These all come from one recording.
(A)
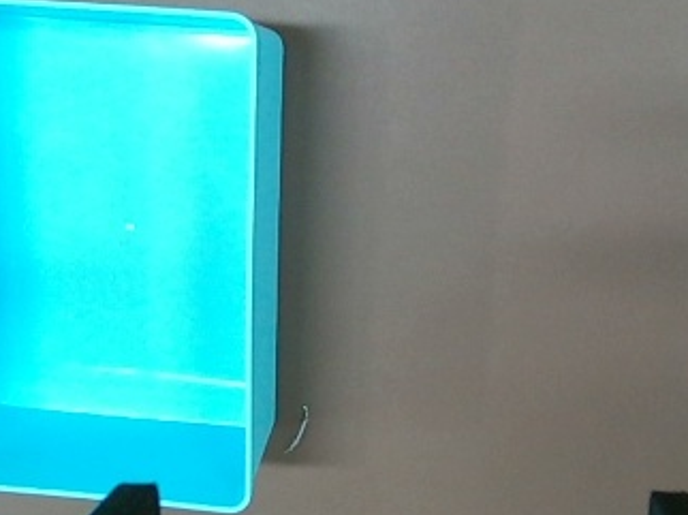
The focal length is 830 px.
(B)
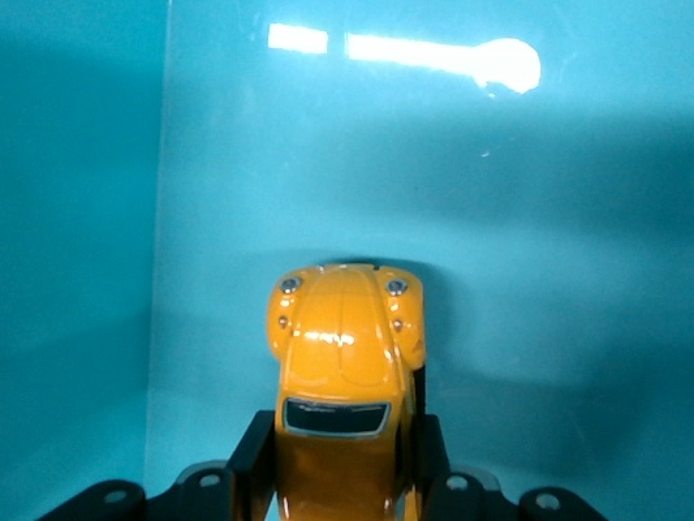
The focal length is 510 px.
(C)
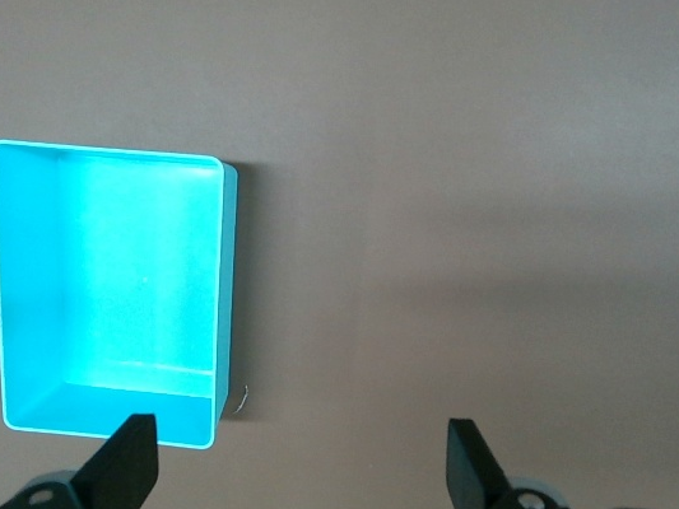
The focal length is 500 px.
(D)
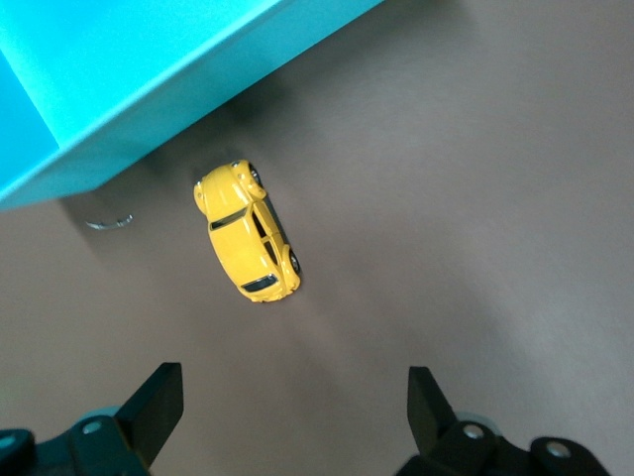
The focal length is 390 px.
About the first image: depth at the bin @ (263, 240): 573 mm.
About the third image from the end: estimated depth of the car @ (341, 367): 136 mm.
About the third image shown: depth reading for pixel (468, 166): 583 mm.
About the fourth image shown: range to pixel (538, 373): 283 mm.
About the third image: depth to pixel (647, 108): 567 mm.
